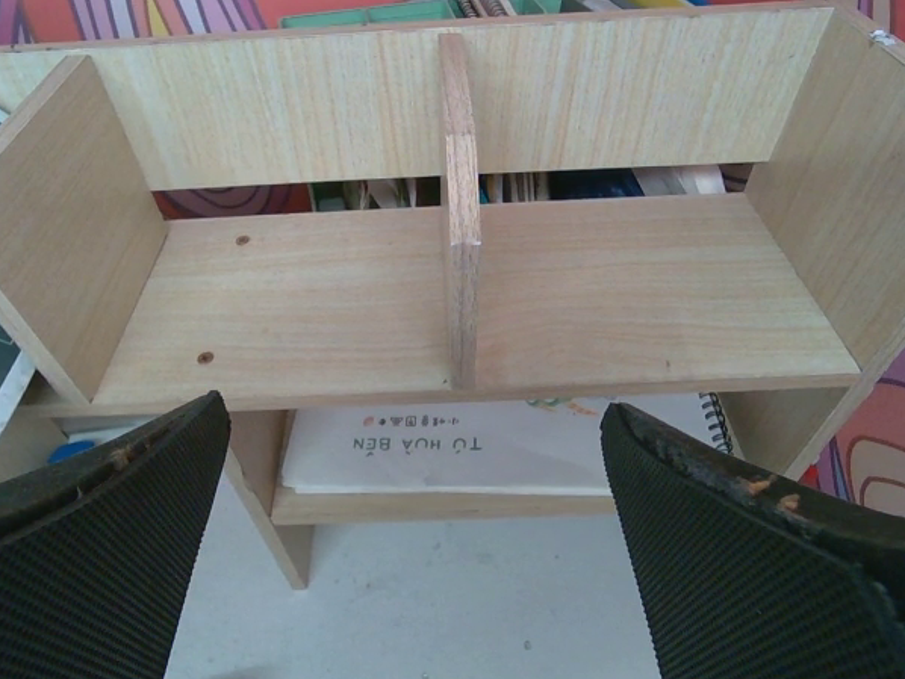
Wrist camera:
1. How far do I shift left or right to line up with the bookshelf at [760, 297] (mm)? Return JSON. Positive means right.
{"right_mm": 178}
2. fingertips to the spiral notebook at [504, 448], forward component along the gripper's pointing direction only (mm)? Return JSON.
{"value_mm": 113}
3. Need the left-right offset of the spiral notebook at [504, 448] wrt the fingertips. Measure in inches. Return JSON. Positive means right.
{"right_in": 2.2}
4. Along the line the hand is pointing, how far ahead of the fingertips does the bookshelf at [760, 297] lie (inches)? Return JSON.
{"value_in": 5.4}
